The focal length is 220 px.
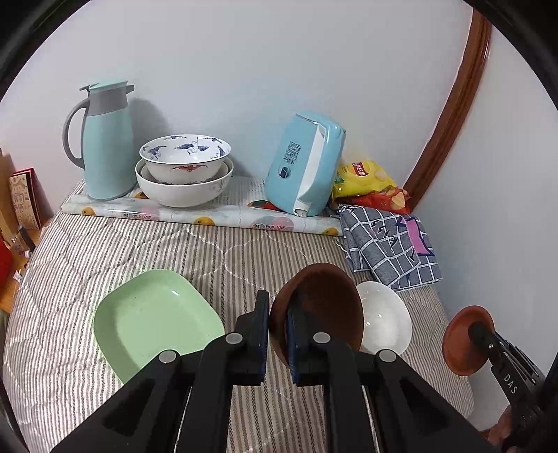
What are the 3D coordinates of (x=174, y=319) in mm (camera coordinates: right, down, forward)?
(-125, 95, 232)

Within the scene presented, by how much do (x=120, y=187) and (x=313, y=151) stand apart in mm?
389

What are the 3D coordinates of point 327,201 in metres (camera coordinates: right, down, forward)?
(0.116, -0.092, 0.462)

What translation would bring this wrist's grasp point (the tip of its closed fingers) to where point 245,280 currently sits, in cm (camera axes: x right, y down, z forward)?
(-4.6, 2.3, 18.8)

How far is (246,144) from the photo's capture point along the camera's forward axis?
467mm

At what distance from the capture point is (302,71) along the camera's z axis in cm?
35.6

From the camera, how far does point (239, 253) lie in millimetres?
350

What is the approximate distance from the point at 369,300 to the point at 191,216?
32.7cm

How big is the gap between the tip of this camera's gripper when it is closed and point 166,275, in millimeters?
178

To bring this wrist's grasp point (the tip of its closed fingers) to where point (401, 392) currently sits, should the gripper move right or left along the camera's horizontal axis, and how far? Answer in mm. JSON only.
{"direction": "right", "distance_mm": 38}

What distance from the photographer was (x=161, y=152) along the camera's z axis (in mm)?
379

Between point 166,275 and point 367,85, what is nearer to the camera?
point 166,275

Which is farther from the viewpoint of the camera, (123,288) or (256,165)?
(256,165)

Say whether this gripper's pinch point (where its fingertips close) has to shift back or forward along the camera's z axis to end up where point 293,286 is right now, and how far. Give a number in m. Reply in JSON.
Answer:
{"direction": "back", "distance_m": 0.020}

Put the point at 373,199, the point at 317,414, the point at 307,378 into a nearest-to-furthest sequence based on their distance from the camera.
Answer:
the point at 307,378, the point at 317,414, the point at 373,199

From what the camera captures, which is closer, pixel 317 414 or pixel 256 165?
pixel 317 414

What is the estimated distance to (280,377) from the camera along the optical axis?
0.230m

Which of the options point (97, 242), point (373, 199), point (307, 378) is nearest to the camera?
point (307, 378)

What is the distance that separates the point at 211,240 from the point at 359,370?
1.066ft

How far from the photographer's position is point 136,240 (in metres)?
0.308

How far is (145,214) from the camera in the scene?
0.327 m

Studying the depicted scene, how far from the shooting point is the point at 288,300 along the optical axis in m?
0.106

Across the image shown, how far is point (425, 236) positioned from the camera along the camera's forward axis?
1.495ft

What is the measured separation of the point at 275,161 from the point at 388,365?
0.415 m

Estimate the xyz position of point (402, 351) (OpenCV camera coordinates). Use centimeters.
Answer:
(17.2, 14.8, 22.8)

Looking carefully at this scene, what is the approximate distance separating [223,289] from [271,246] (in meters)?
0.121

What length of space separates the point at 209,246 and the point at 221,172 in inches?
6.11
